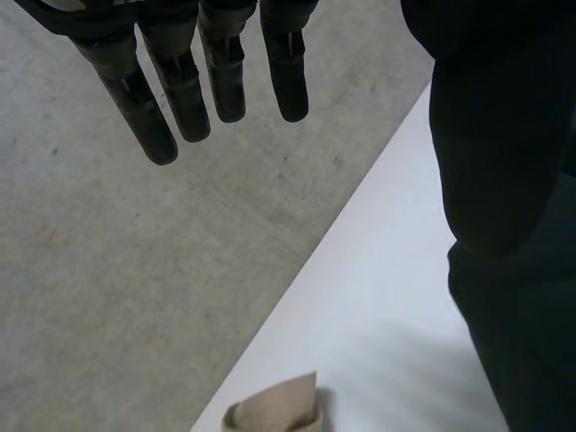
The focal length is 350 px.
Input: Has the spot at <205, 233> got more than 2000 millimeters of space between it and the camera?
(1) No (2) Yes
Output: (1) No
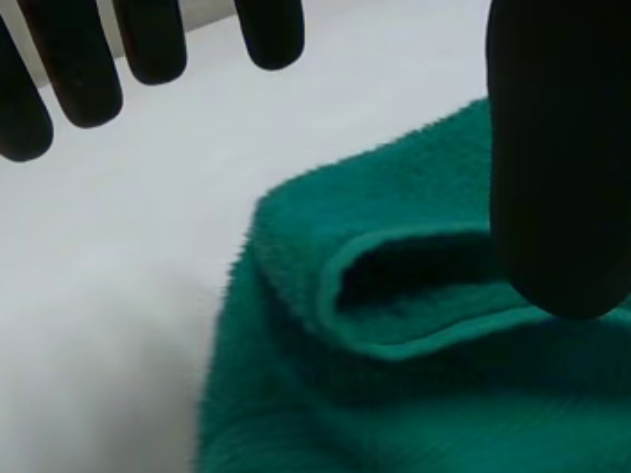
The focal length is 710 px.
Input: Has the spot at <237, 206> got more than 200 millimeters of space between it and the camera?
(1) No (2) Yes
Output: (2) Yes
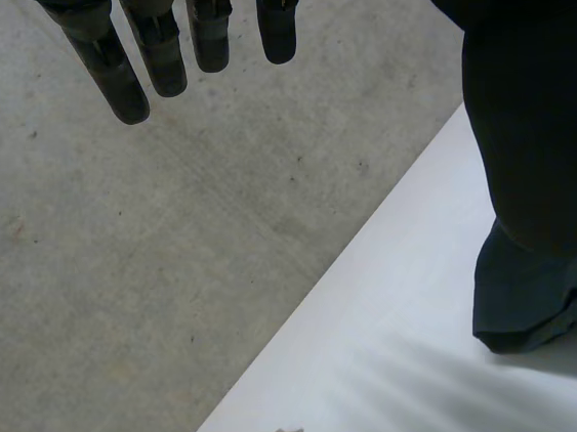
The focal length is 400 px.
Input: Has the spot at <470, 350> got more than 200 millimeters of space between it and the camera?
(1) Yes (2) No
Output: (1) Yes
